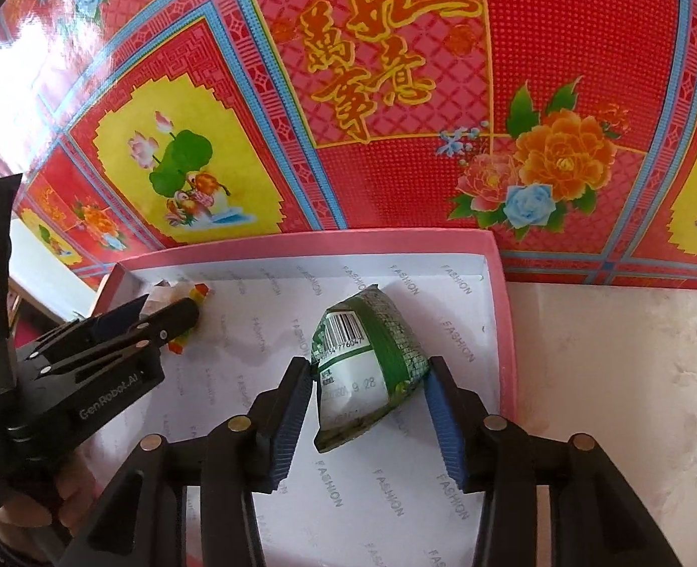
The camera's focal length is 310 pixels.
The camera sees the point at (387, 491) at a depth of 0.106 metres.
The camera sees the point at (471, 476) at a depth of 0.060 metres.
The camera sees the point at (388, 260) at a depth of 0.153 metres.
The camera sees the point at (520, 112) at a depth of 0.076 metres.
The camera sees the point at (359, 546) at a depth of 0.095 metres.
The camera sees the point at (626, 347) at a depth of 0.103 metres.
